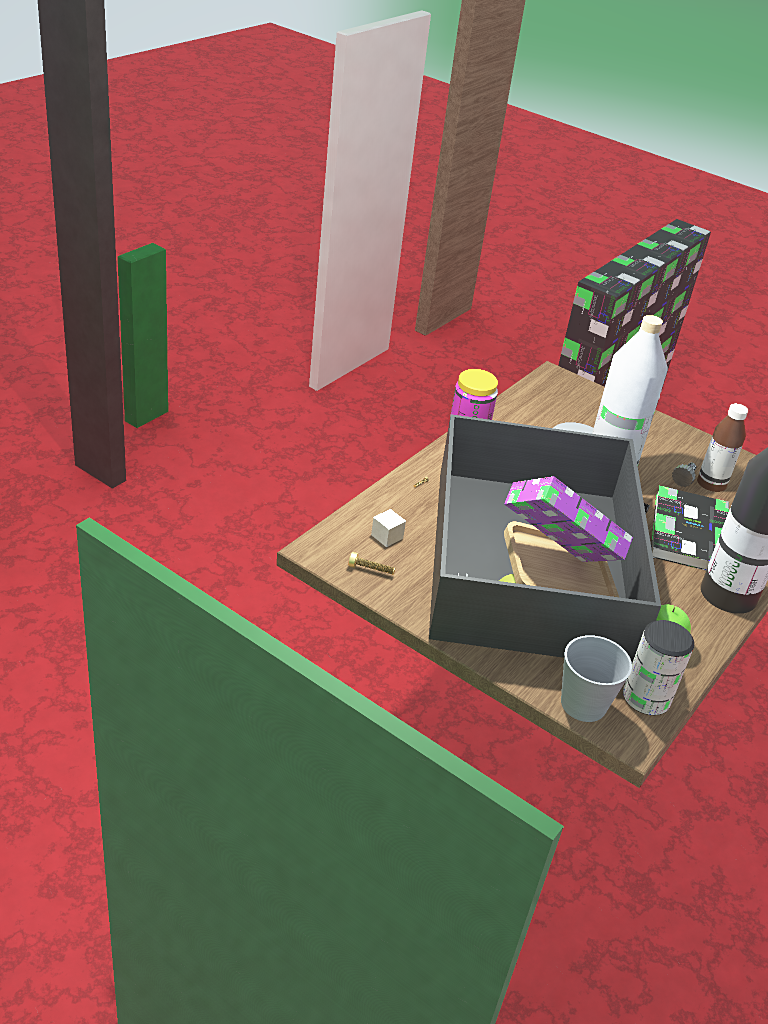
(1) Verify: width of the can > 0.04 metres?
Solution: yes
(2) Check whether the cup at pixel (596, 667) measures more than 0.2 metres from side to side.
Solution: no
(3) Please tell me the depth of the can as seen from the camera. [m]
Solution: Close to 1.43 metres.
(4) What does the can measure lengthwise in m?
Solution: Looks like 0.13 metres.
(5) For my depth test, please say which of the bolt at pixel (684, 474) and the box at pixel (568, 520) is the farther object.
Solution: The bolt, it's more distant.
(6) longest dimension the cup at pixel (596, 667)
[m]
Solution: About 0.11 metres.
